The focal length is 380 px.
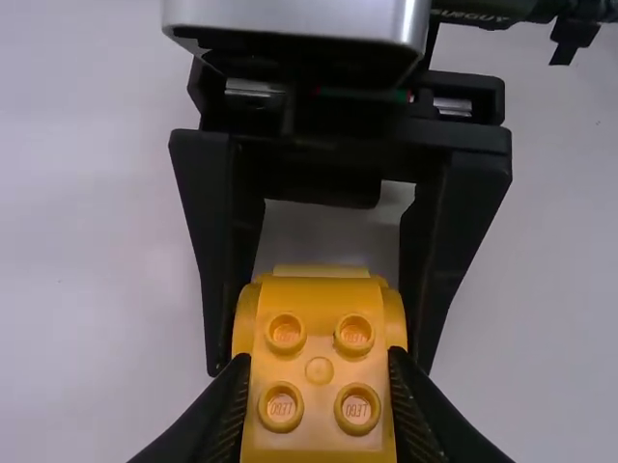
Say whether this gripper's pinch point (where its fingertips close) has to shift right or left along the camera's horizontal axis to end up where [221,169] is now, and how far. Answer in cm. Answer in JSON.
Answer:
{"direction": "left", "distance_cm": 2.8}

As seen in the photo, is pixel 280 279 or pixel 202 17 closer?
pixel 202 17

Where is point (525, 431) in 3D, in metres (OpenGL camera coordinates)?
(0.072, -0.068, -0.130)

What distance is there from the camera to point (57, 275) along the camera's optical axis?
0.160 m

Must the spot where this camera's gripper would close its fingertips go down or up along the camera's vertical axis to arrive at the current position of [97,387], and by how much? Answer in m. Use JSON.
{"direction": "down", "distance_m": 0.021}

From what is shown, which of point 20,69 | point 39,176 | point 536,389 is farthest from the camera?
point 20,69

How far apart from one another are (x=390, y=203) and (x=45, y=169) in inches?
7.06

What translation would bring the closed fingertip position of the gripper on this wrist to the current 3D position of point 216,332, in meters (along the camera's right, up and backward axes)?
(-0.032, 0.004, -0.021)

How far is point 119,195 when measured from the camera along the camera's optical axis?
18.6cm

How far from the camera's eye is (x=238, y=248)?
0.402ft

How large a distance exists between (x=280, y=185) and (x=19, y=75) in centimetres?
21.9

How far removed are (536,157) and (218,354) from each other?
0.639 ft

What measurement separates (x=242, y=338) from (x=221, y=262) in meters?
0.027

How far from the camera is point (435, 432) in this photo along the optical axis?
0.187ft

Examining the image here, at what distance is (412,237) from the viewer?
131 millimetres

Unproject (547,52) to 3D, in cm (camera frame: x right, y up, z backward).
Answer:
(16.7, 13.3, -27.1)

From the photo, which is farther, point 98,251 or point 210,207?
point 98,251

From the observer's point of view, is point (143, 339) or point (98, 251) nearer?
point (143, 339)

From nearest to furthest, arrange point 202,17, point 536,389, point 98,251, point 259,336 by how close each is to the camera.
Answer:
point 202,17 → point 259,336 → point 536,389 → point 98,251

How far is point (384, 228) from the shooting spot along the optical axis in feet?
0.585

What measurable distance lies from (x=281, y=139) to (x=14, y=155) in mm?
177

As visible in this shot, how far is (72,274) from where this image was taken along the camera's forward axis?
16.0 centimetres

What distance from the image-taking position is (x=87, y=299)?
15.4 centimetres

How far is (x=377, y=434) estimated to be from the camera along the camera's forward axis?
7.9 cm

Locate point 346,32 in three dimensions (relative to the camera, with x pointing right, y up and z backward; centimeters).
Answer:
(0.5, 3.3, -6.0)

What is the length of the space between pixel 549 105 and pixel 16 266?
0.991 ft

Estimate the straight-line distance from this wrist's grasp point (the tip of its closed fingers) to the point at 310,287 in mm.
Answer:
21
